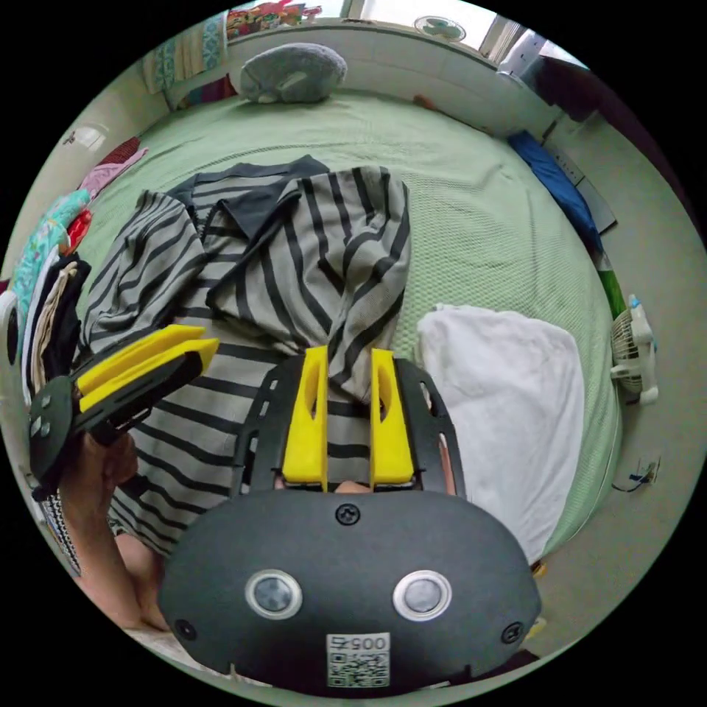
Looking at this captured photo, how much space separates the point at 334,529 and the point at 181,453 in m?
0.21

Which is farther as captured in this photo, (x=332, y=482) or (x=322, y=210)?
(x=322, y=210)

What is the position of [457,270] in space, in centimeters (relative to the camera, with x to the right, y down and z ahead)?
(11.9, -10.1, 21.0)

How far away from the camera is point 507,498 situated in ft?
0.38

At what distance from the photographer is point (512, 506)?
0.12m

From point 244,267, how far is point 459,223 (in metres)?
0.28

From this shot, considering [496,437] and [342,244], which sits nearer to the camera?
[496,437]

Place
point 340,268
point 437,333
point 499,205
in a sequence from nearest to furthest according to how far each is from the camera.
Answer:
1. point 437,333
2. point 340,268
3. point 499,205

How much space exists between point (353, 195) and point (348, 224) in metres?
0.05

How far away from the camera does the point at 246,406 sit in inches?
6.39

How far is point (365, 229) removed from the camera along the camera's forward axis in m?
0.20

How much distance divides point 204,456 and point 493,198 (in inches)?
23.57

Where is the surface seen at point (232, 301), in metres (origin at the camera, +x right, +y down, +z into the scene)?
(-0.117, -0.053, 0.171)

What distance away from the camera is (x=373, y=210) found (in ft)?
0.70

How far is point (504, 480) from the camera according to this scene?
11.5 centimetres

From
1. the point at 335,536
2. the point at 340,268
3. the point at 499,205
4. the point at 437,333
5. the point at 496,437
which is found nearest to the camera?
the point at 335,536

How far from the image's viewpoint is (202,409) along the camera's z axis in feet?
0.52

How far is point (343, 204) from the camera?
21.5 cm

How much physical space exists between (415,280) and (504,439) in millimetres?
169

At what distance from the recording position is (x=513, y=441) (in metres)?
0.12

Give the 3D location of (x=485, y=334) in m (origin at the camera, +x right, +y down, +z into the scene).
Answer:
(0.107, -0.019, 0.149)

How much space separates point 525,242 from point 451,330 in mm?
309
